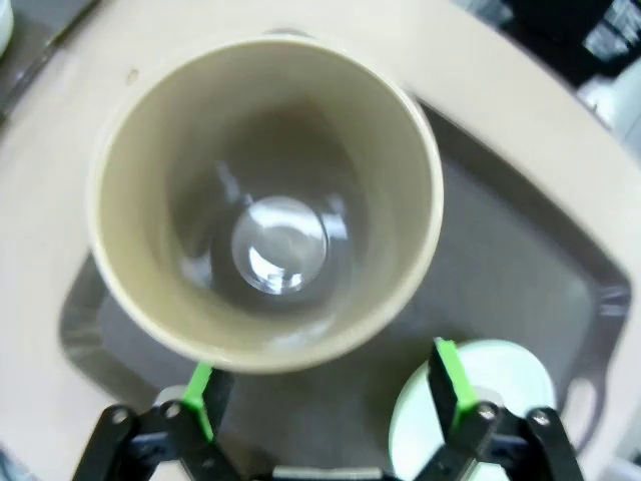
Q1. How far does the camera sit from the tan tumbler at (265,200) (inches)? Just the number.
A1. 9.0

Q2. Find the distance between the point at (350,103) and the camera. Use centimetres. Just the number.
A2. 10.5

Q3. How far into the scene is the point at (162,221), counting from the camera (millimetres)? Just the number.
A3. 122

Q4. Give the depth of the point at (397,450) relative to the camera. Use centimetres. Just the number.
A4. 18.2

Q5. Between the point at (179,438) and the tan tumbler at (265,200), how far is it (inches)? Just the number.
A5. 6.6

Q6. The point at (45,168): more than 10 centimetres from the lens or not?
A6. yes

